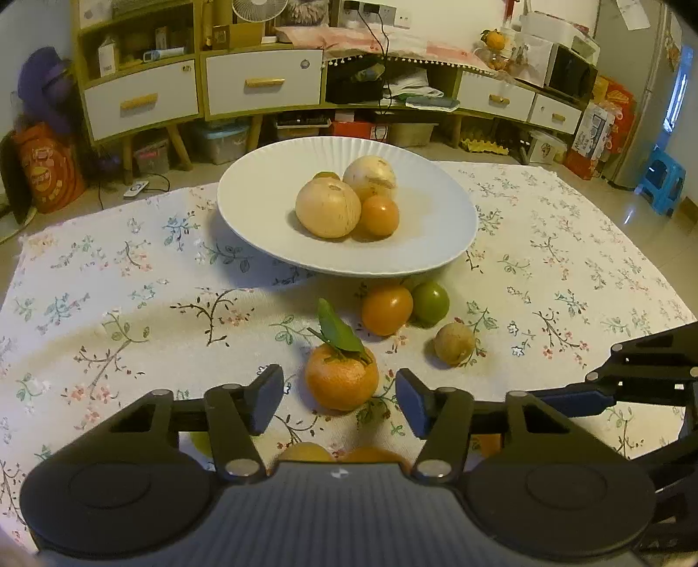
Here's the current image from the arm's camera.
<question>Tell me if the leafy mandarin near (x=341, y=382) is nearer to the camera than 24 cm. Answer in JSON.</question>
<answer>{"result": true}</answer>
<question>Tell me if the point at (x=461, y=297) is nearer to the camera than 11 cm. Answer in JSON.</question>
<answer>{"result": false}</answer>
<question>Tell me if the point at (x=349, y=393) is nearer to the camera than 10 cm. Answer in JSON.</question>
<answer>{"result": false}</answer>
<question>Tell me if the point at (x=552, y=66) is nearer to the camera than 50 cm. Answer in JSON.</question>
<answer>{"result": false}</answer>
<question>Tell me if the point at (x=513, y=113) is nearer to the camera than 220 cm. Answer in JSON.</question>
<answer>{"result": true}</answer>
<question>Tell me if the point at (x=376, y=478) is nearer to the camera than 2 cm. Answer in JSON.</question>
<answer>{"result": false}</answer>
